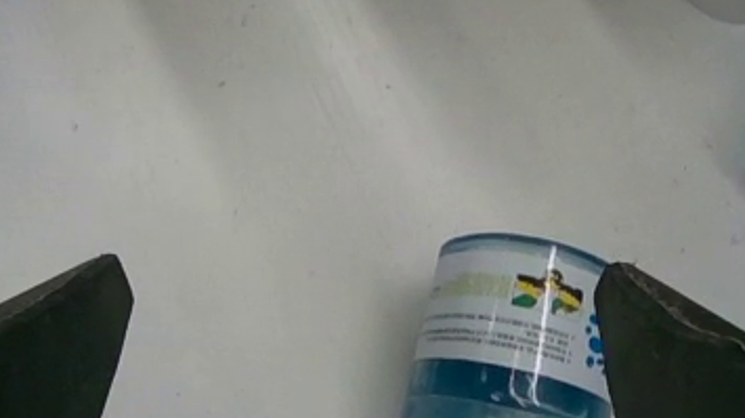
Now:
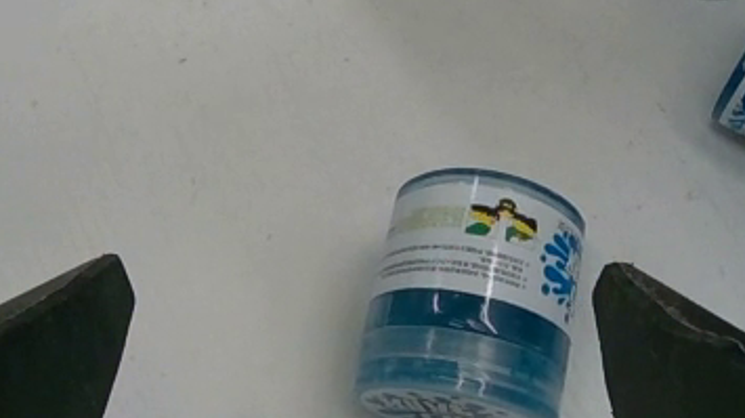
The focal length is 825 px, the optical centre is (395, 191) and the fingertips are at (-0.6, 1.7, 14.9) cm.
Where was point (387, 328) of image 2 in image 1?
[432, 397]
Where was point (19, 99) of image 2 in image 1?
[60, 122]
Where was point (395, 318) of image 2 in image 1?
[440, 387]
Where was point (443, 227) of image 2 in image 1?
[489, 297]
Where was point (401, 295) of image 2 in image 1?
[446, 364]
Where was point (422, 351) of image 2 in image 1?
out of view
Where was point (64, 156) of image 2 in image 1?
[105, 182]
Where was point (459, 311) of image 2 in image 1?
[505, 385]
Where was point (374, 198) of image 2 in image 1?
[415, 236]
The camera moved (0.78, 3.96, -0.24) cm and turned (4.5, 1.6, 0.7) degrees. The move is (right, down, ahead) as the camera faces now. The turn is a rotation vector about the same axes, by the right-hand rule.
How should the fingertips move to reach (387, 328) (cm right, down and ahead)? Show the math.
Same point in image 1: (432, 397)
Lens distortion: small
Without the rotation = (432, 397) rotated by (-4.5, -1.6, -0.7) degrees = (412, 467)
Shift in y = 467 − 328 = 139 px
Pixels from centre = 467 − 191 = 276 px
Depth = (focal length × move down − pixels from centre × move ahead) / shift = (825 × 3.96 − 276 × (-0.24)) / 139 = (3267 − (-66.24)) / 139 = 3333.24 / 139 = 24.0 cm
Right of the camera = (x − centre x) × depth / focal length = (387 − 395) × 24.0 / 825 = -0.2 cm
Down from the camera = (y − centre y) × depth / focal length = (328 − 191) × 24.0 / 825 = 4.0 cm
Offset = (right, down, depth) − fingertips = (-0.2, 4.0, 24.0) − (-0.6, 1.7, 14.9) = (0.4, 2.3, 9.1) cm
Would the fingertips close on that exact spot? no
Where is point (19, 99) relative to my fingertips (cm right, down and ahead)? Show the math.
Same point in image 1: (60, 122)
Lens distortion: small
Without the rotation = (60, 122) rotated by (-4.5, -1.6, -0.7) degrees = (34, 191)
Shift in y = 191 − 99 = 92 px
Pixels from centre = 191 − 191 = 0 px
Depth = (focal length × move down − pixels from centre × move ahead) / shift = (825 × 3.96 − 0 × (-0.24)) / 92 = (3267 − 0) / 92 = 3267 / 92 = 35.5 cm
Right of the camera = (x − centre x) × depth / focal length = (19 − 395) × 35.5 / 825 = -16.2 cm
Down from the camera = (y − centre y) × depth / focal length = (99 − 191) × 35.5 / 825 = -4.0 cm
Offset = (right, down, depth) − fingertips = (-16.2, -4.0, 35.5) − (-0.6, 1.7, 14.9) = (-15.6, -5.7, 20.6) cm
Would the fingertips close on that exact spot? no
